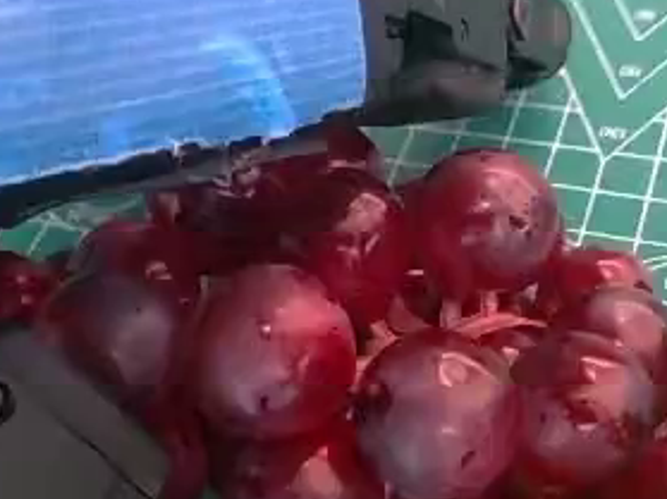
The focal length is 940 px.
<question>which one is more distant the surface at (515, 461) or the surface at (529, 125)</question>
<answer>the surface at (529, 125)</answer>
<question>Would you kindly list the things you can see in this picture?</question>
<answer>I can see red grapes, a green mat with white lines, and dark gripper parts, one of which has a bright blue surface.</answer>
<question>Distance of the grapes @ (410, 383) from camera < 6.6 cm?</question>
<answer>no</answer>
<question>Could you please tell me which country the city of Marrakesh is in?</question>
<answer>Marrakesh is in Morocco.</answer>
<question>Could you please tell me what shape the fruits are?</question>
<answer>The fruits are round, almost like little balls.</answer>
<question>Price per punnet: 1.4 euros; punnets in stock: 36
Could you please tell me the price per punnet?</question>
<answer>The price per punnet is 1.4 euros.</answer>
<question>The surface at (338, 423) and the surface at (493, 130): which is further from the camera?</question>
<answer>the surface at (493, 130)</answer>
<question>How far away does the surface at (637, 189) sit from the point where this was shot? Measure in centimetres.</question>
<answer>about 16.8 cm</answer>
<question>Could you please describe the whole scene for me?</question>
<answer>A pile of shiny red grapes rests on a green mat marked with white lines. Dark gripper parts reach in from the edges, and the one at the top has a bright blue surface. Strong light makes highlights on the grapes.</answer>
